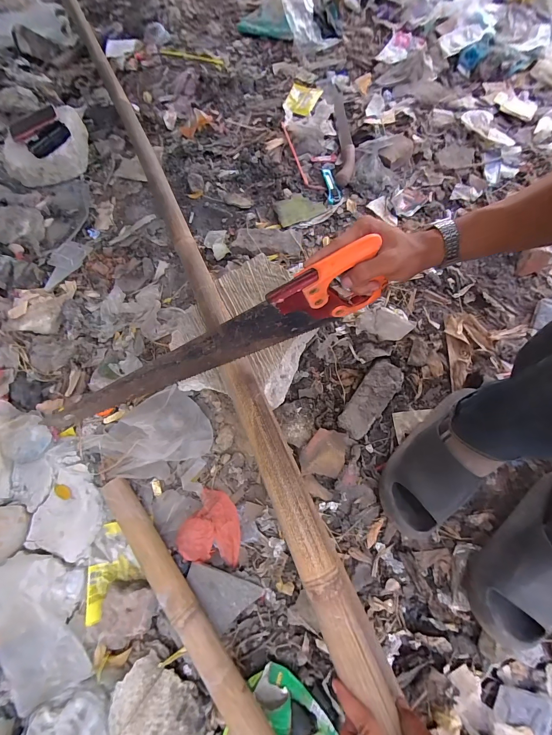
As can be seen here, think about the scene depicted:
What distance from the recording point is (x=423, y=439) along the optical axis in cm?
52.2

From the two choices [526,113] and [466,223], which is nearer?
[466,223]

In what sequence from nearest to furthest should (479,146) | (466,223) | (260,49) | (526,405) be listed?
(526,405)
(466,223)
(479,146)
(260,49)

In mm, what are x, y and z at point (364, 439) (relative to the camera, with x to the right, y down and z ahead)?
(162, 133, 558)

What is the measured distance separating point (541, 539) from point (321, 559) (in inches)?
13.01

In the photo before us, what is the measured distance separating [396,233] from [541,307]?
0.46m

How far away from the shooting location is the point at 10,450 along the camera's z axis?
0.57 m

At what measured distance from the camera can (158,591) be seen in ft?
1.59

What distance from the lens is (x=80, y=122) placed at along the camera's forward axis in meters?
0.84

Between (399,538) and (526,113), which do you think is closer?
(399,538)

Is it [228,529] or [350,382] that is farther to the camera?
[350,382]

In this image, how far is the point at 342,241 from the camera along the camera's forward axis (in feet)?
1.19

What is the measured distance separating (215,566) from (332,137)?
1066 mm

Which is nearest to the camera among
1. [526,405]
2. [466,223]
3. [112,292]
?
[526,405]

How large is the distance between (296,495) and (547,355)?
30.4 cm

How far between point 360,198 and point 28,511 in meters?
0.97

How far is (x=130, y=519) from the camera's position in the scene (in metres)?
0.53

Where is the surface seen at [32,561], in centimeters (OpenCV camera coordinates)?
(-37.7, 30.1, 47.4)

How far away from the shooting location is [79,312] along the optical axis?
0.68 metres

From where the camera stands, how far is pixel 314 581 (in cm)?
36.0

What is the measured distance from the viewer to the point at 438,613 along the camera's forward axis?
0.47m

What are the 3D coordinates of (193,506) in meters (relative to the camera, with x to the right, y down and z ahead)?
(-0.153, 0.258, 0.567)

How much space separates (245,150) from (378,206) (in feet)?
1.31
